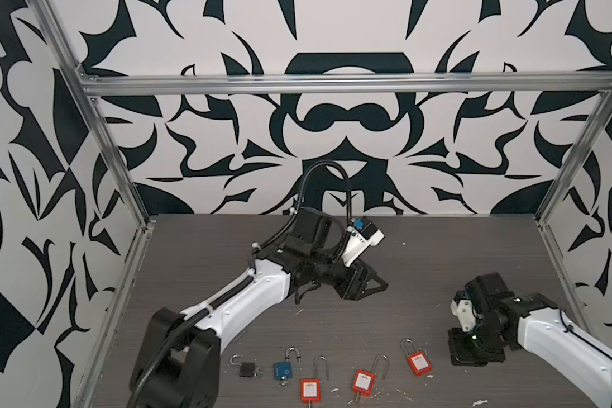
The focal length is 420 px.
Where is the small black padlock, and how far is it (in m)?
(244, 369), 0.940 m
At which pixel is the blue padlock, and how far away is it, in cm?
(285, 369), 92.7 cm
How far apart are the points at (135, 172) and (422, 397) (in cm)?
94.4
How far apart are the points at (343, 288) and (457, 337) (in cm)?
23.8
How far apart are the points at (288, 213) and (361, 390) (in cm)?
59.7
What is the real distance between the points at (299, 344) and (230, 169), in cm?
51.5
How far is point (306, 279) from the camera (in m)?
0.71
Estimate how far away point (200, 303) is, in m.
0.53
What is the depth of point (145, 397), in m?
0.51
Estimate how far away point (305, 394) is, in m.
0.88
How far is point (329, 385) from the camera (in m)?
0.93
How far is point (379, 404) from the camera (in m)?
0.89
